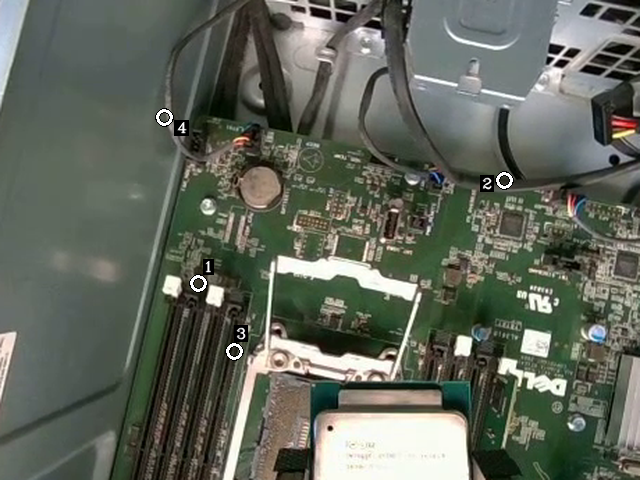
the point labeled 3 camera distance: 263 mm.
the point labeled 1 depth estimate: 266 mm.
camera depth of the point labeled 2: 257 mm.
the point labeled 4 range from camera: 245 mm.
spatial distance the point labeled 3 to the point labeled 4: 112 mm.
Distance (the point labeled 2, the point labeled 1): 154 mm.
